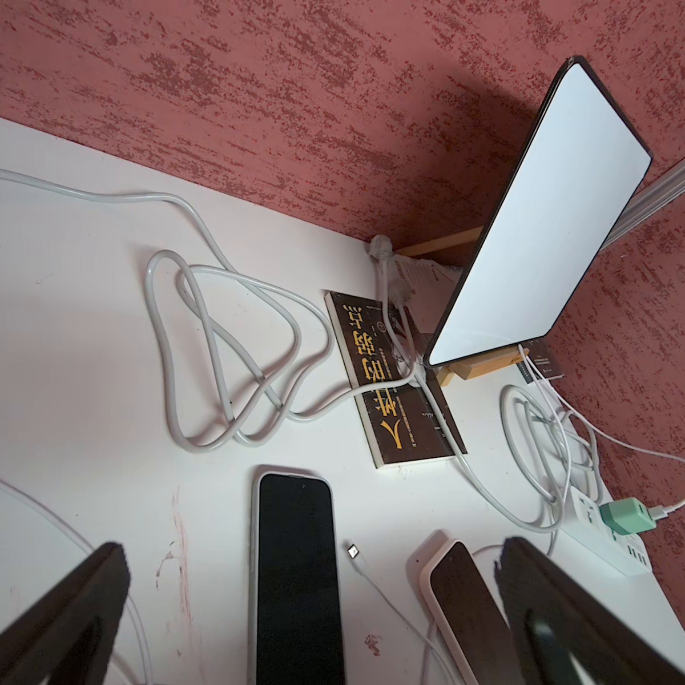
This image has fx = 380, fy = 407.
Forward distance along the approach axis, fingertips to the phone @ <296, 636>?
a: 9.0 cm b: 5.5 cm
a
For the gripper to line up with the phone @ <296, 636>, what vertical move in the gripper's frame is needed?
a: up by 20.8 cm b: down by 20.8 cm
b
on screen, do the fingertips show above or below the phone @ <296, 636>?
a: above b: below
a
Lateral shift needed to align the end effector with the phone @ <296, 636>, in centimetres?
Left by 1.2 cm.
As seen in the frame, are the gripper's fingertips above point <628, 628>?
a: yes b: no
a
